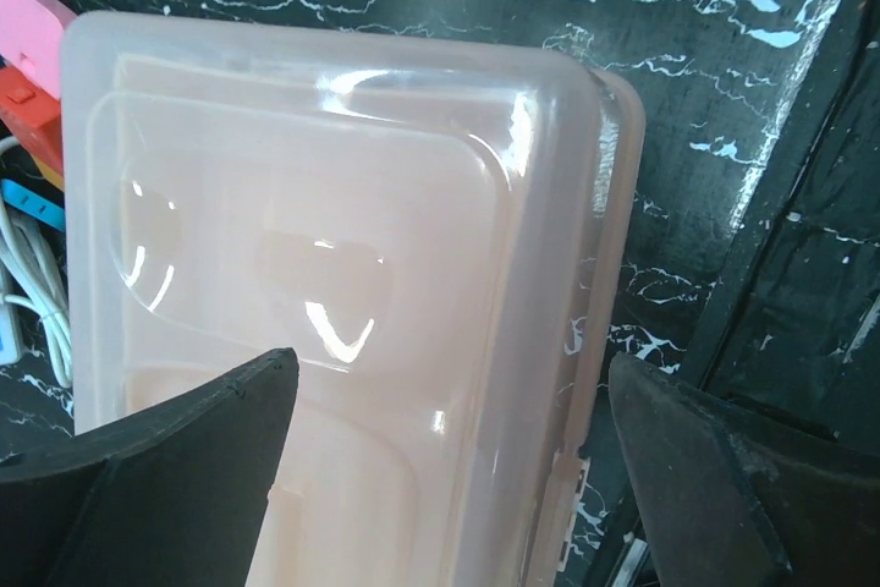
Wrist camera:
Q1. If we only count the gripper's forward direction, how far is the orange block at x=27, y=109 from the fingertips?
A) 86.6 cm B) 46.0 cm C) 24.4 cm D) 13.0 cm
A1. C) 24.4 cm

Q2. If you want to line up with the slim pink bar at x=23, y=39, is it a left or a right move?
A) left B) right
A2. A) left

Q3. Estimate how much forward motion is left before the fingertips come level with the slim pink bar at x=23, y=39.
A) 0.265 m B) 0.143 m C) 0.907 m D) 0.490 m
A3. A) 0.265 m

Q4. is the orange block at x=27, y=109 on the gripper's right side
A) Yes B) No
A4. B) No

